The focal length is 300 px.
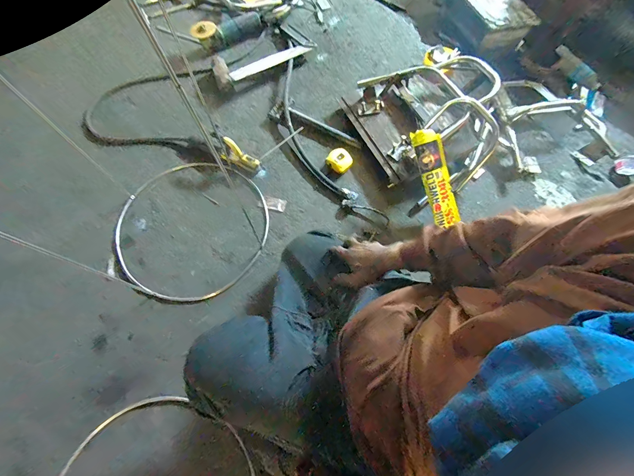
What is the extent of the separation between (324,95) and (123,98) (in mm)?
648

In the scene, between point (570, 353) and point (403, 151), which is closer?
point (570, 353)

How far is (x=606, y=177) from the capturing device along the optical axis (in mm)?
956

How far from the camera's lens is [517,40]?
112.6cm

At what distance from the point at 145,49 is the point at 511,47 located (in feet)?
4.812

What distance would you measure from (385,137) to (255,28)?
0.683 metres

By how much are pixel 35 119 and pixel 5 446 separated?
39.57 inches

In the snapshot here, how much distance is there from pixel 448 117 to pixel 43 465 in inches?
52.81

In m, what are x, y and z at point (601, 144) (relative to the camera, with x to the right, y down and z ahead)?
(0.916, -0.300, 0.952)

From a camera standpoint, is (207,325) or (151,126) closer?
(207,325)

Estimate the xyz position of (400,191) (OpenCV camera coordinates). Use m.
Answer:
(0.247, -0.136, 0.881)

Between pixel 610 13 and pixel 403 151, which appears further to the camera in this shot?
pixel 610 13

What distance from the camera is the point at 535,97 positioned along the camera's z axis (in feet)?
3.492

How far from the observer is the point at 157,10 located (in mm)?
1193

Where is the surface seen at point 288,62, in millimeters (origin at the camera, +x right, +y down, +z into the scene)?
(-99, -624, 1064)

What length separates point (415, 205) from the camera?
871 millimetres

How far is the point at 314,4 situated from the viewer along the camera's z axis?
48.05 inches

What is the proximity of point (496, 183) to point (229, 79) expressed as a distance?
0.919 metres

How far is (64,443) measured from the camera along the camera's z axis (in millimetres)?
690

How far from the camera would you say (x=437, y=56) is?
40.37 inches

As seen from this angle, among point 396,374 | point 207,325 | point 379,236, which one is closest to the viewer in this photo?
point 396,374

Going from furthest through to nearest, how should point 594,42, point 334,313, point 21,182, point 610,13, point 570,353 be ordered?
point 594,42, point 610,13, point 21,182, point 334,313, point 570,353

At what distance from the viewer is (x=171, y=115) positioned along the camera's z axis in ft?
3.283
